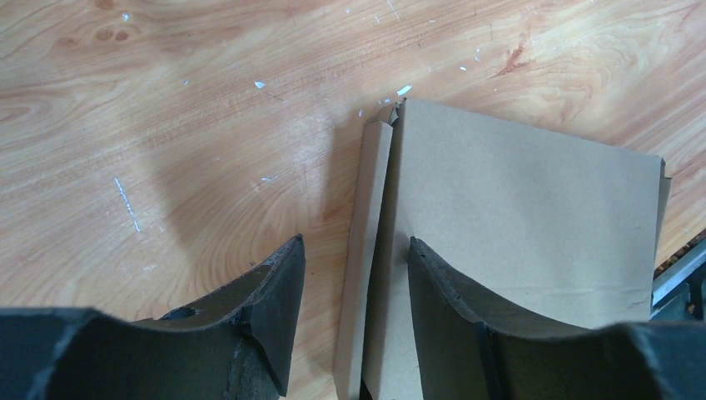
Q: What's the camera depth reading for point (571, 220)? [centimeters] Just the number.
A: 19.3
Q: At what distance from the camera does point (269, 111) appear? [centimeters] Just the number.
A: 15.4
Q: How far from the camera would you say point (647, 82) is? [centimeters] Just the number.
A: 25.5
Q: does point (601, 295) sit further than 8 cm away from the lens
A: yep
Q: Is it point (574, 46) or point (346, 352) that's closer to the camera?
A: point (346, 352)
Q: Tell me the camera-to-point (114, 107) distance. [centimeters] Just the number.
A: 13.2
